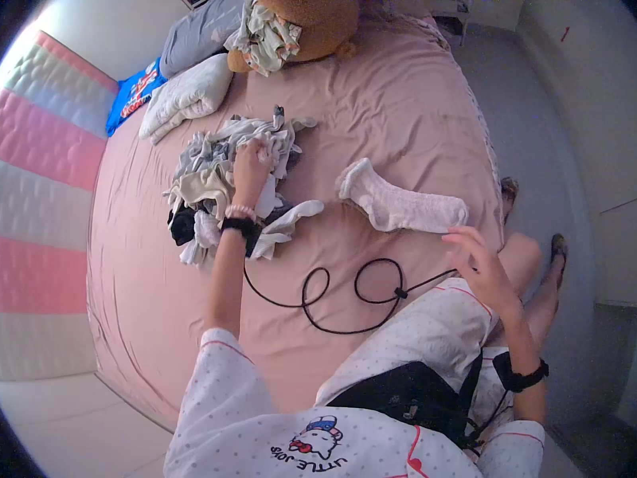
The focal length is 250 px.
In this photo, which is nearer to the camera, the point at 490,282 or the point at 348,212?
the point at 490,282

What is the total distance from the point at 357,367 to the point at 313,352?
15.9cm

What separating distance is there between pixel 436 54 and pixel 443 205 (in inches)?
19.97

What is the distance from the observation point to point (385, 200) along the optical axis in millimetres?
481

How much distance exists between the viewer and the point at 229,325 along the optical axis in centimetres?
37.7

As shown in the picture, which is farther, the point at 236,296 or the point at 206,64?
the point at 206,64

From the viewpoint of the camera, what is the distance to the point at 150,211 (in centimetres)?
72.8

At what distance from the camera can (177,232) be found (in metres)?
0.55

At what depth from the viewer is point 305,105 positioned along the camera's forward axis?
0.60 metres

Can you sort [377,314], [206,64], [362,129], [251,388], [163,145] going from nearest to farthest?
[251,388] → [377,314] → [362,129] → [206,64] → [163,145]

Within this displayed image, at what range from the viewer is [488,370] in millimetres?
334

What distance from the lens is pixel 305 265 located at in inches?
21.20

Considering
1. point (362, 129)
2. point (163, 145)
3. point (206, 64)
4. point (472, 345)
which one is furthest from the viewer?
point (163, 145)

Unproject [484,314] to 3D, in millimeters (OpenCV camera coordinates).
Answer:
(285, 132, 338)

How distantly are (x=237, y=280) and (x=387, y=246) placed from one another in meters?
0.30

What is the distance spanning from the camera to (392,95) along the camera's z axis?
537 millimetres

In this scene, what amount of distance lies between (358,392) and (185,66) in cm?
115.7

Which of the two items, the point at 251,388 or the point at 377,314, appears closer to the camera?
the point at 251,388

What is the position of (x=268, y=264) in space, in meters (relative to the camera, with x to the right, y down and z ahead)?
(-0.116, 0.059, 0.564)

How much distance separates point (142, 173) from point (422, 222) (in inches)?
39.59

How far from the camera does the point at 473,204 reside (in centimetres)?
44.9

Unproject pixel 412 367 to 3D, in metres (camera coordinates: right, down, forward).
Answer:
(0.153, 0.215, 0.344)

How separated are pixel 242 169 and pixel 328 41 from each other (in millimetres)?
546
